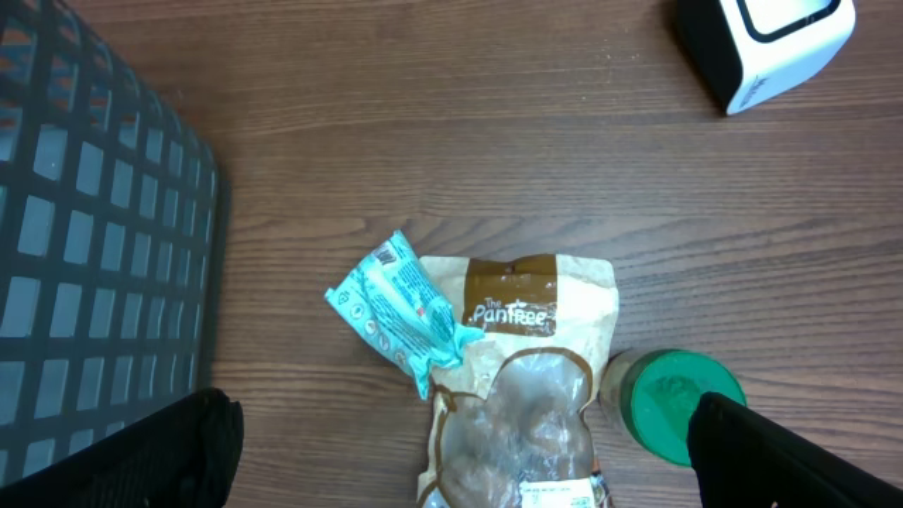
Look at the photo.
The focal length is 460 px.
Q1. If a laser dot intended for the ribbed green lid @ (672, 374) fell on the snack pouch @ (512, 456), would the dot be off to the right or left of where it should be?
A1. Left

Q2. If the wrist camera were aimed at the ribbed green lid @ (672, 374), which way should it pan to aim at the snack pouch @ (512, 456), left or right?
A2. Left

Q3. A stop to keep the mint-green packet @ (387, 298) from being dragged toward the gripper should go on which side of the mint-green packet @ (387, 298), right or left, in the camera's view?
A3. Right

